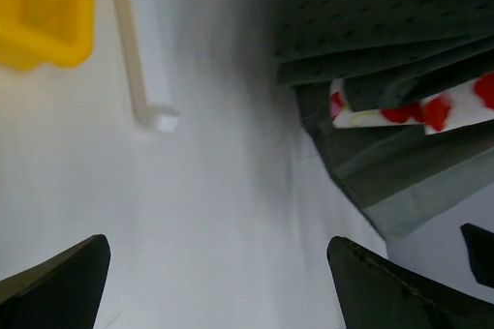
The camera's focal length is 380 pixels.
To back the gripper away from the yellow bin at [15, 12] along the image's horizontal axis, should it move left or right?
Right
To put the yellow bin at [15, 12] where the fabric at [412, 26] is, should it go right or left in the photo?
Right
